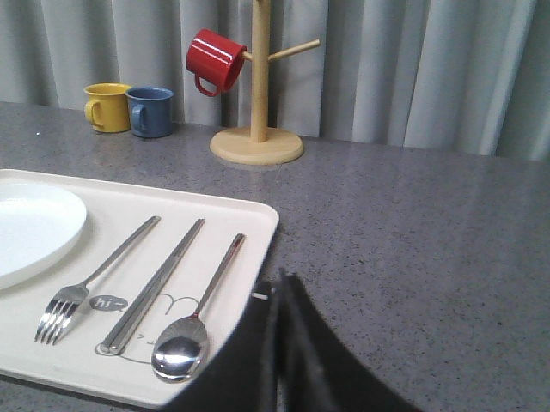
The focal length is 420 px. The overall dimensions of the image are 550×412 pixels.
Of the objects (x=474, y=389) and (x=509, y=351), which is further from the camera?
(x=509, y=351)

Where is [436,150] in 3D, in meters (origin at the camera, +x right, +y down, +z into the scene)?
(0.274, -0.076, 0.709)

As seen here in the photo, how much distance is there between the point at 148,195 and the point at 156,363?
10.16 inches

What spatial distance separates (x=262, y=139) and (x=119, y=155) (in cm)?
21.6

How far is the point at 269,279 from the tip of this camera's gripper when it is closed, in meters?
0.28

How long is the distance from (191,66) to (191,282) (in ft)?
1.20

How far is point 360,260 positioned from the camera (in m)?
0.42

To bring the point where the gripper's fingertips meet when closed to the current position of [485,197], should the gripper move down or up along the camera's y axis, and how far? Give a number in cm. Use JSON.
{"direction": "up", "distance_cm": 3.0}

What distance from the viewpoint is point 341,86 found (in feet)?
2.35

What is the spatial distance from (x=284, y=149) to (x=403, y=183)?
18.3 cm

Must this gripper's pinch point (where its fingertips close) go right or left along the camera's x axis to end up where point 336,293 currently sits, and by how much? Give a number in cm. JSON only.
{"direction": "right", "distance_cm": 5.3}

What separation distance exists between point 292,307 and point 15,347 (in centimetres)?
29.5

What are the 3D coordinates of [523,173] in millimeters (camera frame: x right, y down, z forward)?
(374, -33, 636)

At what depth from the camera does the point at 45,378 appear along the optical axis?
276 mm

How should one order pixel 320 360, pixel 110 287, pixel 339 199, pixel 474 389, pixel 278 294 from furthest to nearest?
pixel 339 199, pixel 110 287, pixel 474 389, pixel 278 294, pixel 320 360

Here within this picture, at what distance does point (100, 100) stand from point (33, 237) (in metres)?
0.33

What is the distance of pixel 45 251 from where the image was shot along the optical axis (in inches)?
15.83

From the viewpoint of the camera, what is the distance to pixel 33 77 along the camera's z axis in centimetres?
83.0

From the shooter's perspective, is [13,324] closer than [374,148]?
Yes

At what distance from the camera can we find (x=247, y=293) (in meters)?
0.36

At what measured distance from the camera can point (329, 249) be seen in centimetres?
43.5

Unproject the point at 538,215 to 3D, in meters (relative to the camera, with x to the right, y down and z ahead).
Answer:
(0.325, 0.024, 0.521)

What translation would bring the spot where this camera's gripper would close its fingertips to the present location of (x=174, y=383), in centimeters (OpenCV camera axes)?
(-6.8, 9.3, 16.8)

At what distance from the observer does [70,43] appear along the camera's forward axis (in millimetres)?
768

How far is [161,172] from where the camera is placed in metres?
0.58

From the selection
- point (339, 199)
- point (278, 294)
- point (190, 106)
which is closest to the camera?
point (278, 294)

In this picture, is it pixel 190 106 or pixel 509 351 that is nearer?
pixel 509 351
